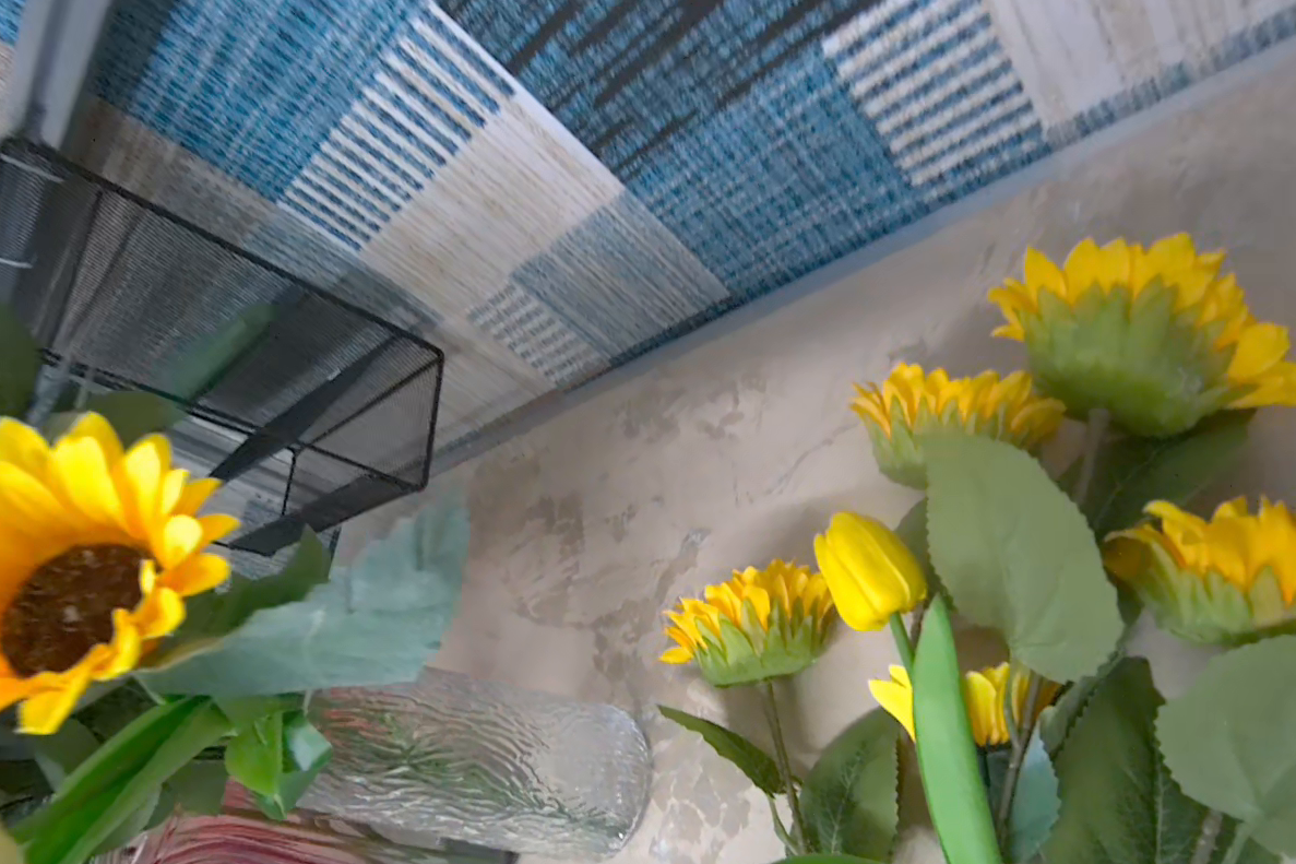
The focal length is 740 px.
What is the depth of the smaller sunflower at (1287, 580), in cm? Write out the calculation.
Physical size ≈ 3.3 cm
Opposite edges: (1287, 508), (1287, 631)
Apparent size = 631 - 508 = 123 px
Distance from the camera = focal length * physical size / apparent size = 740 * 3.3 / 123 = 19.9 cm
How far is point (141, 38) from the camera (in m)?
0.422
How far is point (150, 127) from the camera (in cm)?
47.6
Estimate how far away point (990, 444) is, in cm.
25.4
